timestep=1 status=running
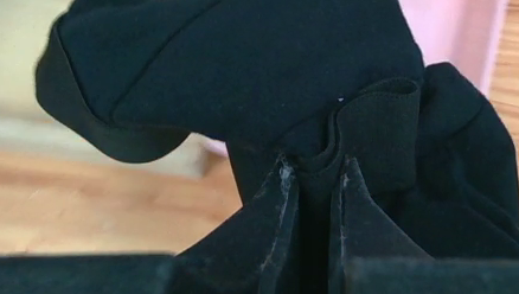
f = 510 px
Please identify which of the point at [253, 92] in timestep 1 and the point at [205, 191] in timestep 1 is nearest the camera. The point at [253, 92] in timestep 1, it seems.
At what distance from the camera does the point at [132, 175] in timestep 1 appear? Estimated at 462 mm.
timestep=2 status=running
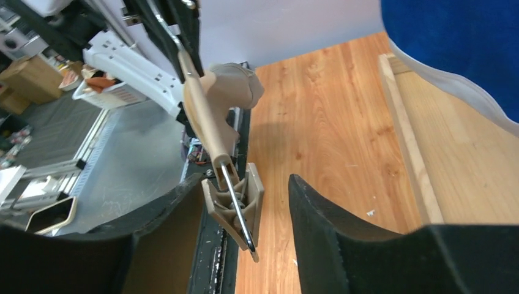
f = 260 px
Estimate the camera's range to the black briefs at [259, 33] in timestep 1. Its depth is about 136 mm.
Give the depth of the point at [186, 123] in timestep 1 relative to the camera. About 138 mm from the camera.
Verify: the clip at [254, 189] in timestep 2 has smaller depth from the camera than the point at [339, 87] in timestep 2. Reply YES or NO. YES
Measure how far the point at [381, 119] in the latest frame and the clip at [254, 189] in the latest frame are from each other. Around 459 mm, point to point.
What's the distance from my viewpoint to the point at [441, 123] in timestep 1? I'd say 147 mm.
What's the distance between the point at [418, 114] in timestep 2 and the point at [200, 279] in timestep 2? That's roughly 489 mm.
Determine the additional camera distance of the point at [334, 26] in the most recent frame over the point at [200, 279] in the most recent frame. 246 mm more distance.
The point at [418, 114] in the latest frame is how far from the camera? About 479 mm.
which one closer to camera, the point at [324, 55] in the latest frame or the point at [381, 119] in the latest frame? The point at [381, 119] in the latest frame sits closer.
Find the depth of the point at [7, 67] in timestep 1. The point at [7, 67] in timestep 1 sits about 478 mm away.
